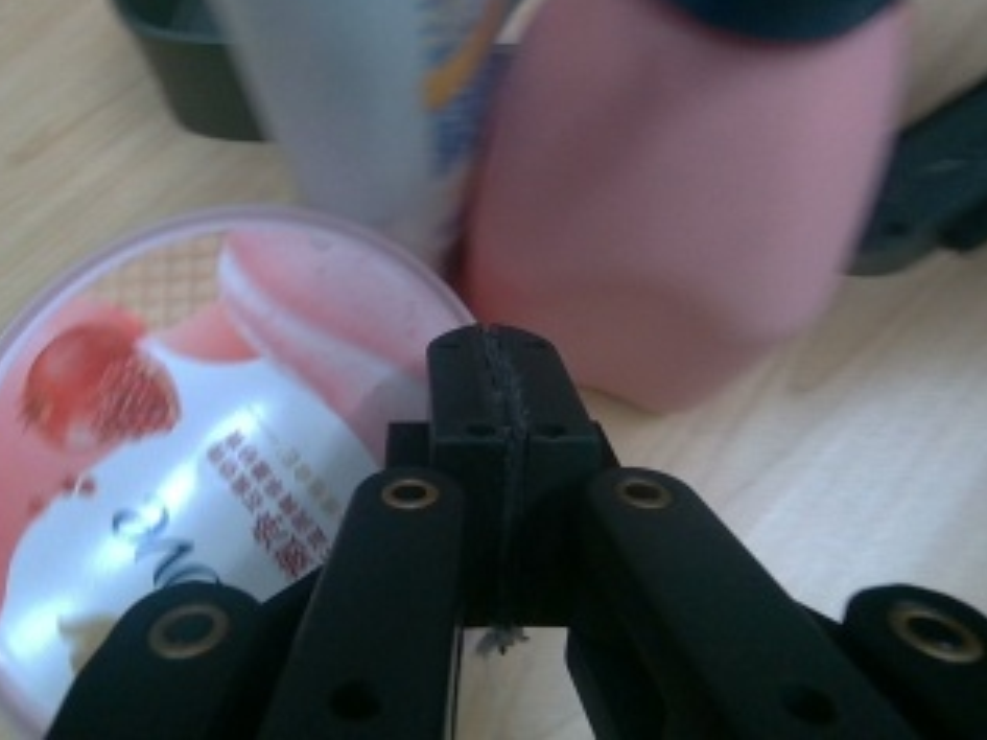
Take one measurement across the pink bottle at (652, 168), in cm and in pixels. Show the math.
Actual span ~ 6.8 cm
Opposite edges: (488, 126), (864, 223)
Span in the image = sqrt((864 - 488)**2 + (223 - 126)**2) = 388 px
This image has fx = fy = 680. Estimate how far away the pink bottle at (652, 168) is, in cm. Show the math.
Distance = focal length * actual span / span in the image = 680 * 6.8 / 388 = 11.9 cm
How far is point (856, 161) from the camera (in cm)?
10.5
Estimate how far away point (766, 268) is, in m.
0.116
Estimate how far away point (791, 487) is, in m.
0.173
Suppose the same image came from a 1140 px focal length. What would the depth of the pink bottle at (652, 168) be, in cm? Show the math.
Distance = focal length * actual span / span in the image = 1140 * 6.8 / 388 = 20.0 cm
